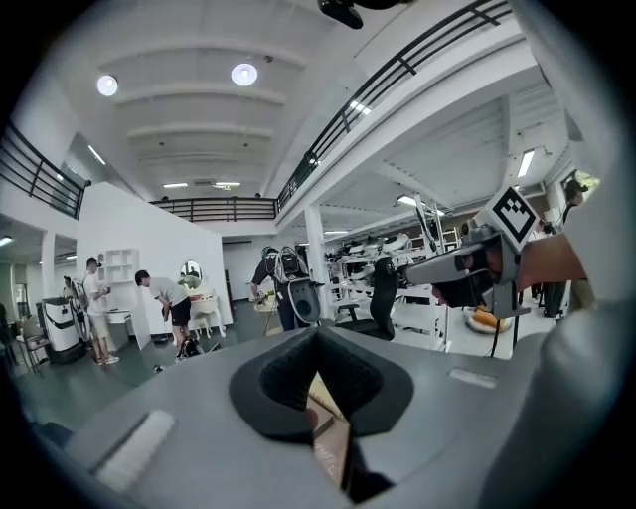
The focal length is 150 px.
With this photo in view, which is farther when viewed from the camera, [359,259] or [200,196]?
[200,196]

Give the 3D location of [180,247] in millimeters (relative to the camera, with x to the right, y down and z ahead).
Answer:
(-2790, -120, 2414)

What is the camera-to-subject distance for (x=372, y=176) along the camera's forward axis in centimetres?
255.8

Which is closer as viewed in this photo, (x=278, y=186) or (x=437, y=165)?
(x=437, y=165)

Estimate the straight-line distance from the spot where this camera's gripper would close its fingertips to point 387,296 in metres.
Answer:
1.442

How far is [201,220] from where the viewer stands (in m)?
3.900

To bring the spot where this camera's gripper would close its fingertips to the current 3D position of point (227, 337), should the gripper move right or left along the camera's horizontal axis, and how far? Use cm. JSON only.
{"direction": "left", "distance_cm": 169.1}

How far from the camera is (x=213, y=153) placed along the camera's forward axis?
4629 mm

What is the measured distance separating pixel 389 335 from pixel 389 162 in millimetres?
2459

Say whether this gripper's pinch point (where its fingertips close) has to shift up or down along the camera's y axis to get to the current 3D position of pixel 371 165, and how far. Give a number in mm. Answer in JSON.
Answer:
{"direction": "up", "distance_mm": 1246}

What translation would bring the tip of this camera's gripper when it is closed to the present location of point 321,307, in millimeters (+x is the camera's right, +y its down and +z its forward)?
(72, 1060, 2818)

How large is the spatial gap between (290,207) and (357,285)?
2531mm

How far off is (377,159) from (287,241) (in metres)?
4.923

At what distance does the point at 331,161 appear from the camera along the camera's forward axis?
6.727 feet

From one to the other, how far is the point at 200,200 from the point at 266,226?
7.854 ft

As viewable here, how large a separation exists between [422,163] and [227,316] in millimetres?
4830

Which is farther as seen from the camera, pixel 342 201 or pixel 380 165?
pixel 342 201

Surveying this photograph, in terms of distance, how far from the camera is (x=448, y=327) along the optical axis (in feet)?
4.692

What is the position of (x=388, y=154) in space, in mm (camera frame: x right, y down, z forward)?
(884, -1236, 1576)

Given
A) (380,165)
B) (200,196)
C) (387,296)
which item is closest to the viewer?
(387,296)

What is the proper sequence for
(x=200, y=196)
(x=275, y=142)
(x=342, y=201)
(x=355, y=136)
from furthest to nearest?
(x=200, y=196) → (x=275, y=142) → (x=342, y=201) → (x=355, y=136)

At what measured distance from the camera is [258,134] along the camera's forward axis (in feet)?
14.563

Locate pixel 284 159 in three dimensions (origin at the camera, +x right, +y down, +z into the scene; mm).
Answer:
(-1182, -3373, 4819)

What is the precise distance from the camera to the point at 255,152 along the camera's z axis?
5.284 metres

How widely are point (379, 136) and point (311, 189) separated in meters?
1.609

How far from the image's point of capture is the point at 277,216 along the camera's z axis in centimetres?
464.3

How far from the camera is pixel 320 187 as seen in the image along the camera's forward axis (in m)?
2.536
